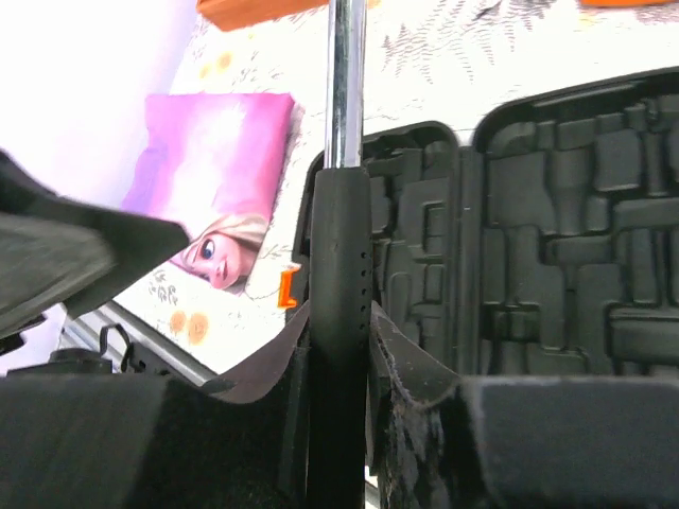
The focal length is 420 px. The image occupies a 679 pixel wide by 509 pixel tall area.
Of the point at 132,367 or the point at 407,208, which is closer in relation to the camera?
the point at 407,208

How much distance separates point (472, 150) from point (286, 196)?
20.5 cm

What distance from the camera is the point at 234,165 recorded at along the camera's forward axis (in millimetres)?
429

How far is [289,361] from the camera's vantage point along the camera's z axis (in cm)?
9.0

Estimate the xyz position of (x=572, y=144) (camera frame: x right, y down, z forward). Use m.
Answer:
(0.156, -0.078, 0.280)

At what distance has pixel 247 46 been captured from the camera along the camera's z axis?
534 mm

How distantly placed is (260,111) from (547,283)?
0.318 m

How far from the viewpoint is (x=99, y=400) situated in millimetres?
36

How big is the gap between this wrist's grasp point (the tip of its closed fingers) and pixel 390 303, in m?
0.185

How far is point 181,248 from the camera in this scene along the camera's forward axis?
21.0cm

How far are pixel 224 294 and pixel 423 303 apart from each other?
238 millimetres

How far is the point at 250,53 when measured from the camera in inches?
20.77

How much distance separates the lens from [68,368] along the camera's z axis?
360mm

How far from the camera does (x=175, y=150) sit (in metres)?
0.513

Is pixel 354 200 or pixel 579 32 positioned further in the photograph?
pixel 579 32

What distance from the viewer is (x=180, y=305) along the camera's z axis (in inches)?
19.39

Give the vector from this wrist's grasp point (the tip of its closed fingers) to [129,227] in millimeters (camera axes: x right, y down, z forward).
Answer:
(-106, -35, 57)

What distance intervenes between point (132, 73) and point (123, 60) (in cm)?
1.9

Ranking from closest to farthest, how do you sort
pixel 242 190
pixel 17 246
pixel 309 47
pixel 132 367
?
pixel 17 246, pixel 242 190, pixel 309 47, pixel 132 367

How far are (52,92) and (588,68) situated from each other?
62.5 centimetres

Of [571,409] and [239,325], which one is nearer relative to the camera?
[571,409]

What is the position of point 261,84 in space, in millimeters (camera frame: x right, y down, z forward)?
(-99, -212, 500)

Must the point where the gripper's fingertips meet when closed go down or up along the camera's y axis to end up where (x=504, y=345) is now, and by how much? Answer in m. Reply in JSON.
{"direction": "down", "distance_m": 0.037}

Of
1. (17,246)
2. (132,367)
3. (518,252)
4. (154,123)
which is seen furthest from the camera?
(154,123)

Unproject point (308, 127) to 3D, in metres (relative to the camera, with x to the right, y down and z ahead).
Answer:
(-0.037, -0.139, 0.438)

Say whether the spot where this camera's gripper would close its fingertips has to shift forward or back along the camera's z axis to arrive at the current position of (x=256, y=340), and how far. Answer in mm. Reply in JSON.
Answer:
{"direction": "back", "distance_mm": 46}
